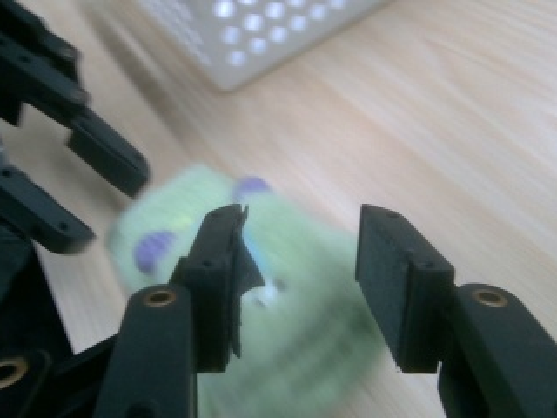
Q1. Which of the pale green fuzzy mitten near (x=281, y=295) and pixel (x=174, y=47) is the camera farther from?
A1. pixel (x=174, y=47)

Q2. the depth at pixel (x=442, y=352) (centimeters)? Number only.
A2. 7.5

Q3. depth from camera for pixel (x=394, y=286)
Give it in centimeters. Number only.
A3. 8.1

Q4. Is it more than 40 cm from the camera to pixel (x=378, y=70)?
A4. nope

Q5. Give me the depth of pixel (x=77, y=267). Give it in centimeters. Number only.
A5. 19.1

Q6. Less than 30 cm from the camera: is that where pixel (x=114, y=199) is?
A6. yep

